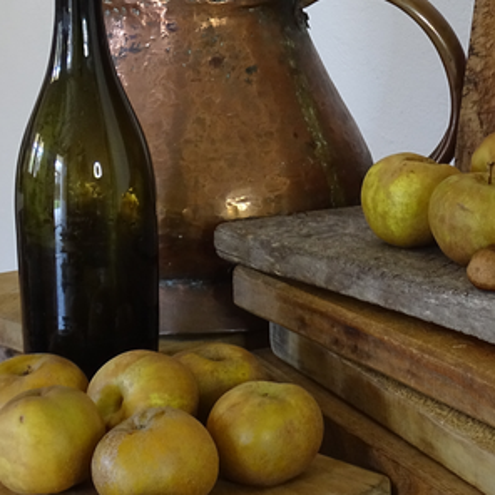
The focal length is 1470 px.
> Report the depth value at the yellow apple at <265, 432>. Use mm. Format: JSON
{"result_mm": 890}
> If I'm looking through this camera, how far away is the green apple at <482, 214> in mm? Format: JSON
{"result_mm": 980}
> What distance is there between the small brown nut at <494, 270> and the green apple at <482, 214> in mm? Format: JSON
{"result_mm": 63}
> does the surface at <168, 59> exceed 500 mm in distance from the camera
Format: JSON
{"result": true}
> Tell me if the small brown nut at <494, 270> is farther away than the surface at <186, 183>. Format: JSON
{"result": false}
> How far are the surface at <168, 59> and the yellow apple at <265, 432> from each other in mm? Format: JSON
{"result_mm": 410}
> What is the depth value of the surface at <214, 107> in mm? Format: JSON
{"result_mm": 1177}
